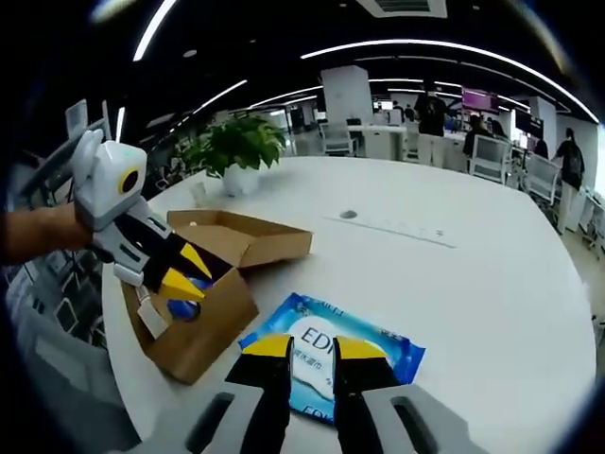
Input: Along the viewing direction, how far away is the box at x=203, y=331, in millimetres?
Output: 192mm.
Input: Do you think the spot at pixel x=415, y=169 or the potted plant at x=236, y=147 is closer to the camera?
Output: The potted plant at x=236, y=147.
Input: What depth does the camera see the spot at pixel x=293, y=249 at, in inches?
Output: 12.0in.
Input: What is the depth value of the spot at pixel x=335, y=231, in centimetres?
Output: 41.9cm.
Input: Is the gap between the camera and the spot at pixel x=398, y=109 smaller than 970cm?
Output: Yes.
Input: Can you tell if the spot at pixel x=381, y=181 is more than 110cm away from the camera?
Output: No.
